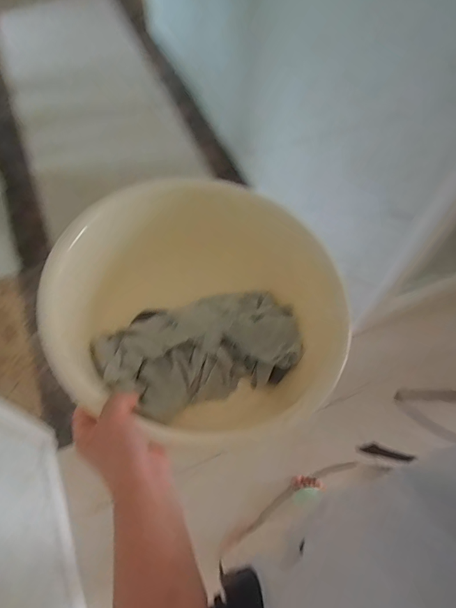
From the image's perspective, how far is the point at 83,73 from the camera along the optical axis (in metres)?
2.01

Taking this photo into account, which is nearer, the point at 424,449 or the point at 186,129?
the point at 424,449

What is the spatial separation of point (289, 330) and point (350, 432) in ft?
2.71

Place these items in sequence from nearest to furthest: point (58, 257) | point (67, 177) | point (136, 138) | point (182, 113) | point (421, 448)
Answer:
point (58, 257)
point (421, 448)
point (182, 113)
point (136, 138)
point (67, 177)

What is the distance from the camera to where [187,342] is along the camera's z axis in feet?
1.74

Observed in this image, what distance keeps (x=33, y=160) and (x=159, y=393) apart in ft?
7.42

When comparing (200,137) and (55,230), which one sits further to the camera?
(55,230)

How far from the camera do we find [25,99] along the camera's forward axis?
205.3 centimetres

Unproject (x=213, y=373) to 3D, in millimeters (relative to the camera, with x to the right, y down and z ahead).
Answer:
(-19, 93, 516)

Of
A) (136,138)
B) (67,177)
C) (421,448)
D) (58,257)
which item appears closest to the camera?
(58,257)

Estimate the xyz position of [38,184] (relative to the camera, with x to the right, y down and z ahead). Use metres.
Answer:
(-1.153, -0.725, 2.367)

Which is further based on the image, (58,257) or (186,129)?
(186,129)

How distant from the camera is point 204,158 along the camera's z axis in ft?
6.61

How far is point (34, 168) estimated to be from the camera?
2284mm

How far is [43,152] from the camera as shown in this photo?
7.372 feet

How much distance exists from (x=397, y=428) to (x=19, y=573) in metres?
1.04

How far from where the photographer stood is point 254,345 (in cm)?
52.7

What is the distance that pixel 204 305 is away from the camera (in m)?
0.57

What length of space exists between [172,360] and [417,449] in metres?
1.01

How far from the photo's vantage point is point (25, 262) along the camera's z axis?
1555 mm

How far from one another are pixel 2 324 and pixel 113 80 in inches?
53.80

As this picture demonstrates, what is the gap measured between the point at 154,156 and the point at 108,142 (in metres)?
0.27

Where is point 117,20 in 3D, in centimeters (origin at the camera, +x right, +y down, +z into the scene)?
(-55.2, -141.4, 193.7)
